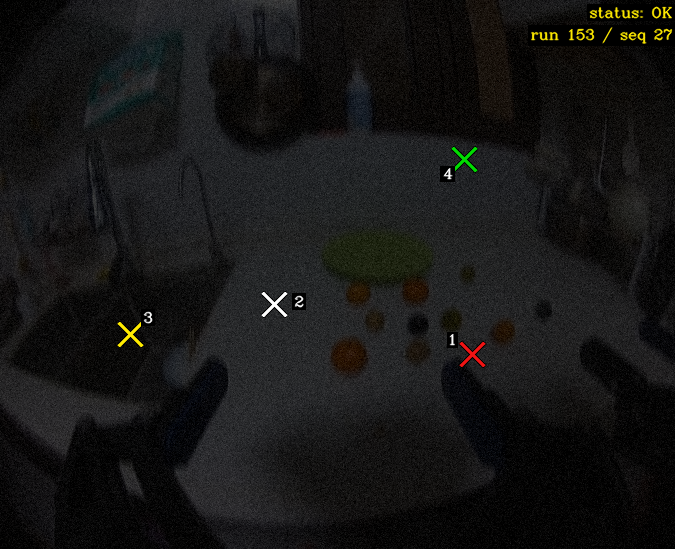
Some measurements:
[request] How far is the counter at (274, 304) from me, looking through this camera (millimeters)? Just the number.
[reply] 401
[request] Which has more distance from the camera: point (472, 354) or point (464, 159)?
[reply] point (464, 159)
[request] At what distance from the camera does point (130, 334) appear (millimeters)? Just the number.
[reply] 515
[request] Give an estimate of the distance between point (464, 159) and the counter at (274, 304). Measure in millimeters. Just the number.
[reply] 571
